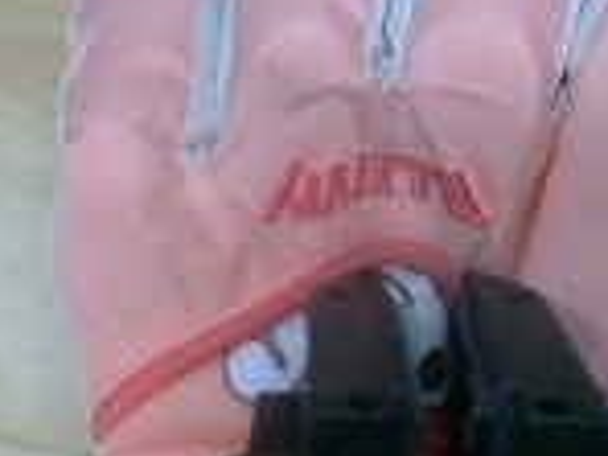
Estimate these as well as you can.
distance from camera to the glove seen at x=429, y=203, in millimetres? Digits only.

106

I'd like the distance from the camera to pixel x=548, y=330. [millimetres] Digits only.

88

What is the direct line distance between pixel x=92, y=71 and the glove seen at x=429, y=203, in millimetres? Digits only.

54

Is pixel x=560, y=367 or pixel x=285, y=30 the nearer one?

pixel x=560, y=367

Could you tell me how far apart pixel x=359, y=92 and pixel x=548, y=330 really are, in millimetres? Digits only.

42

